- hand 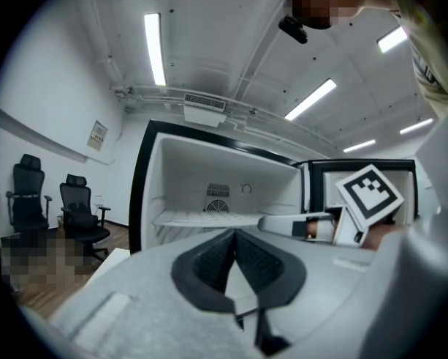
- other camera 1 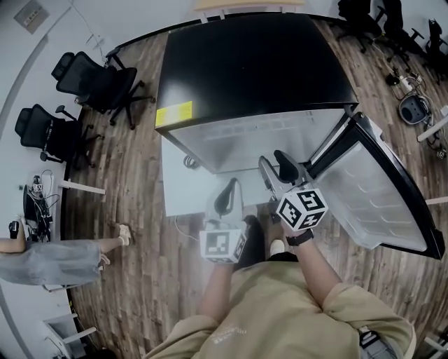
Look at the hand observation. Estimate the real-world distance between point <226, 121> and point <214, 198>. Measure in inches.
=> 102.1
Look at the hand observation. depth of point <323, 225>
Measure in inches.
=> 3.6
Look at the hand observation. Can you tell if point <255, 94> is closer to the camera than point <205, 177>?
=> no
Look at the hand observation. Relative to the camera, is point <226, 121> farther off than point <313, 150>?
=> no
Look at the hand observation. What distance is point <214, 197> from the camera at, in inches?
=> 15.7
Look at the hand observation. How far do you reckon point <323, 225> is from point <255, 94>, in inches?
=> 118.0
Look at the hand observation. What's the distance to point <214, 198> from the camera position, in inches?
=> 15.6
